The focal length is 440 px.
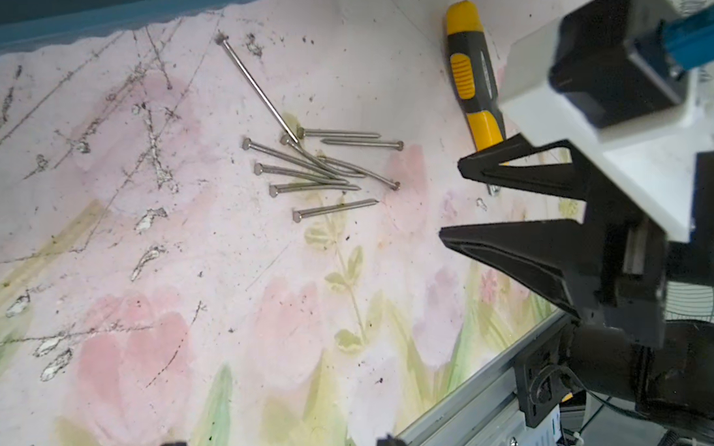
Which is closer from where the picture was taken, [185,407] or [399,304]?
[185,407]

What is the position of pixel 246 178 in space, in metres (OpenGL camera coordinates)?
(-0.064, 0.024, -0.243)

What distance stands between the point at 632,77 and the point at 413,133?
0.667 feet

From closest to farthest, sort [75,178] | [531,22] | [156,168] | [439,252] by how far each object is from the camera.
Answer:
[75,178] → [156,168] → [439,252] → [531,22]

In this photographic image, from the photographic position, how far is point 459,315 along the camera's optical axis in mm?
395

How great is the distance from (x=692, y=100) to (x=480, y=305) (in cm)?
28.0

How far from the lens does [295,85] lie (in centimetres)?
26.7

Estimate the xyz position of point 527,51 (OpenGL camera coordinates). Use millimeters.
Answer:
(59, 58, -170)

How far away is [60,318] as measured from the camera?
0.577 ft

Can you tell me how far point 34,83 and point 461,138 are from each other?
31.8cm

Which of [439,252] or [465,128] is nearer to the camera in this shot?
[439,252]

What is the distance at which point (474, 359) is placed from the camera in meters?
0.411

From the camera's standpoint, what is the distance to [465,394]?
1.312 feet

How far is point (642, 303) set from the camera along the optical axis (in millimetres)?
201

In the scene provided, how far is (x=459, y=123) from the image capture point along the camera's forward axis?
39.1 cm

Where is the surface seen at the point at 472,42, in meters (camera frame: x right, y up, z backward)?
(0.086, 0.133, -0.363)

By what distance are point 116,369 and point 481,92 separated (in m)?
0.325

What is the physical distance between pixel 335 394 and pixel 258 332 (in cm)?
7.7

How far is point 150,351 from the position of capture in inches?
8.08

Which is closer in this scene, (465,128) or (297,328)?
(297,328)

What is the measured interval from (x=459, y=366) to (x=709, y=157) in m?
0.240

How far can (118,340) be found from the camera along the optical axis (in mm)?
194

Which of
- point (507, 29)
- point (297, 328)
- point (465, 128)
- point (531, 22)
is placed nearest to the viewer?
point (297, 328)
